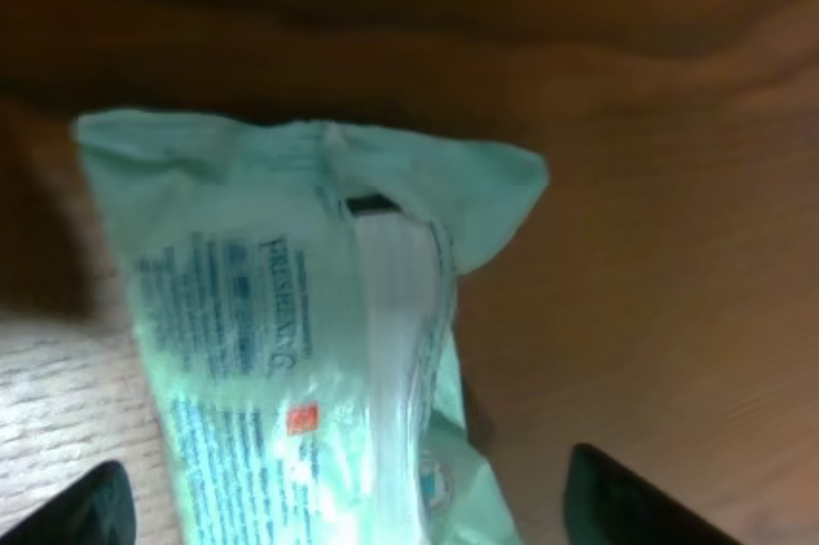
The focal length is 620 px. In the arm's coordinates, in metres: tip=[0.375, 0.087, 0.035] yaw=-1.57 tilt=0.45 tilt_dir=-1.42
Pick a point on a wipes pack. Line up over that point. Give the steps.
Wipes pack: pixel (297, 230)
Where the gripper would land: (302, 466)
Gap right in the image ≈ 0.000 m
Gap up in the image ≈ 0.041 m
Image right, in the arm's axes = (cos(yaw), sin(yaw)) = (cos(-1.57), sin(-1.57)) = (0.001, -1.000)
Image up, in the arm's axes = (-sin(yaw), cos(yaw)) = (1.000, 0.001)
Move = gap right × image right + gap up × image up = 0.000 × (0.001, -1.000) + 0.041 × (1.000, 0.001) = (0.041, 0.000) m
Goal = tip + move = (0.375, 0.087) + (0.041, 0.000) = (0.416, 0.087) m
Length of the move = √(0.041² + 0.000²) = 0.041 m
Lined up before moving (within 0.02 m)? 0.041 ≥ 0.02, so no
